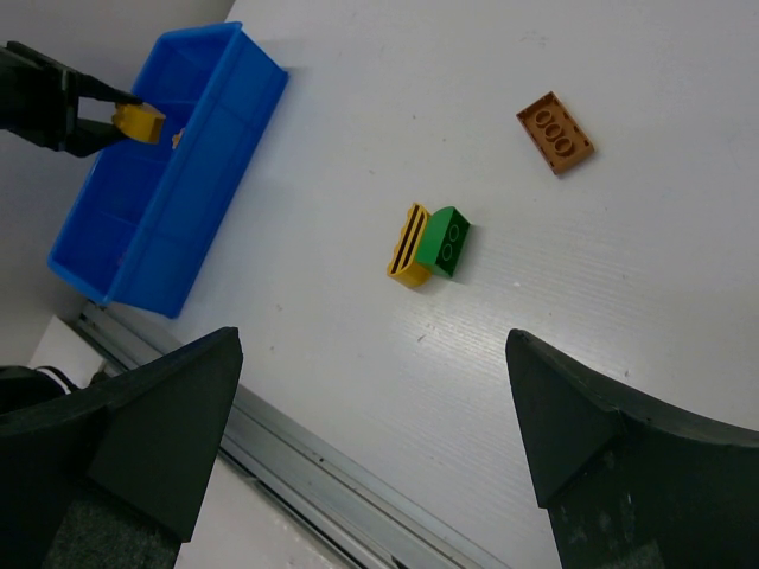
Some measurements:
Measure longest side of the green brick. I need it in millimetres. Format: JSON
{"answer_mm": 51}
